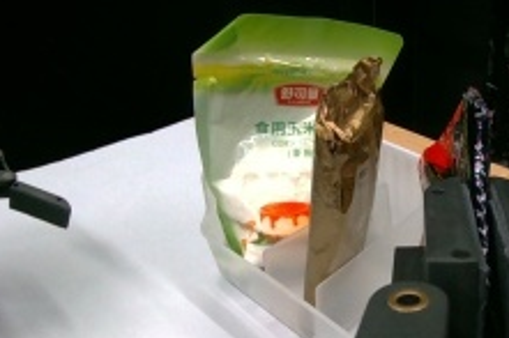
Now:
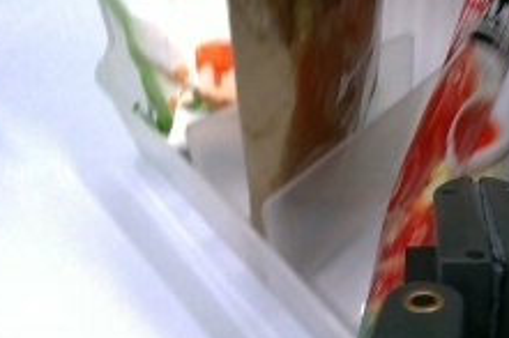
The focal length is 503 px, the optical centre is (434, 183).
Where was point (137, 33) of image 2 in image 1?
[223, 202]
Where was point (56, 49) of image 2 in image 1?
[152, 217]
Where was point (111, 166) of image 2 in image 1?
[203, 286]
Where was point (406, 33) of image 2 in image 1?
[382, 182]
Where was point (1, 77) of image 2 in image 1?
[122, 239]
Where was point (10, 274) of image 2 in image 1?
out of view
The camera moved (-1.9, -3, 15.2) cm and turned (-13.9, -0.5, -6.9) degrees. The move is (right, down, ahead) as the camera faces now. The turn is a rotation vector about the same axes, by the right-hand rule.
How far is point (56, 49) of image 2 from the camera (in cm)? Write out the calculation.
In image 1: (152, 217)
Lens distortion: small
With the camera's turn undone = (152, 217) rotated by (13.9, 0.5, 6.9) degrees = (157, 60)
Disparity in x = 157 − 56 = 101 px
Pixels from centre = 157 − 434 = -277 px
Depth = (focal length × move right − pixels from centre × move ahead) ÷ disparity = (503 × (-1.9) − (-277) × 15.2) ÷ 101 = (-955.7 − (-4210.4)) ÷ 101 = 3254.7 ÷ 101 = 32.2 cm
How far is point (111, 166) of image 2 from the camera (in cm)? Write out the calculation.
In image 1: (203, 286)
Lens distortion: small
With the camera's turn undone = (203, 286) rotated by (13.9, 0.5, 6.9) degrees = (208, 135)
Disparity in x = 208 − 111 = 97 px
Pixels from centre = 208 − 434 = -226 px
Depth = (focal length × move right − pixels from centre × move ahead) ÷ disparity = (503 × (-1.9) − (-226) × 15.2) ÷ 97 = (-955.7 − (-3435.2)) ÷ 97 = 2479.5 ÷ 97 = 25.6 cm
